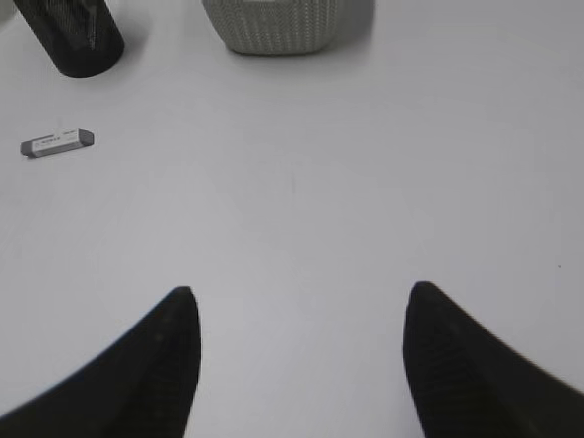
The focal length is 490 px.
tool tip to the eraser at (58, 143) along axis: 0.353 m
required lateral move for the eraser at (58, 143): Left
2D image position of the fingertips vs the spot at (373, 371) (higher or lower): Higher
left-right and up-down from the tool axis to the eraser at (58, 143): 0.222 m left, 0.051 m down
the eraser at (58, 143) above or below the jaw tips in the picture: Above
